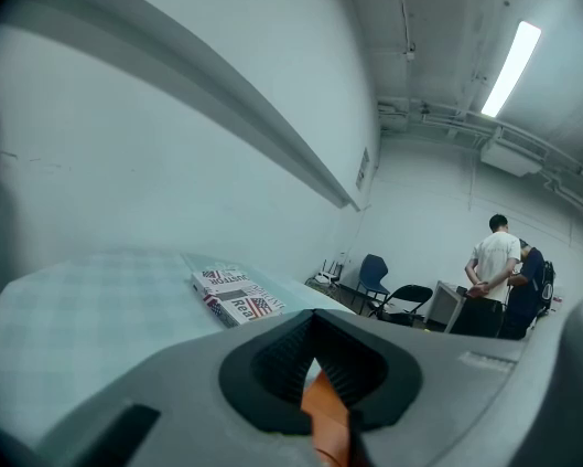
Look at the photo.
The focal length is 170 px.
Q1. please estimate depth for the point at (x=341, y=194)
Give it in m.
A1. 2.04 m.

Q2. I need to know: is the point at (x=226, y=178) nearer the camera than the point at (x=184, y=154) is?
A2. No.

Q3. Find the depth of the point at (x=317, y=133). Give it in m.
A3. 1.02 m.

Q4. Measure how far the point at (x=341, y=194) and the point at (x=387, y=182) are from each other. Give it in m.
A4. 1.23 m.

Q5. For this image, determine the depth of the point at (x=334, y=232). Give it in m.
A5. 2.28 m.

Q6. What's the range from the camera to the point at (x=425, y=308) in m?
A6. 2.14 m.

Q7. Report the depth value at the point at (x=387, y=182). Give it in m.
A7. 2.57 m.

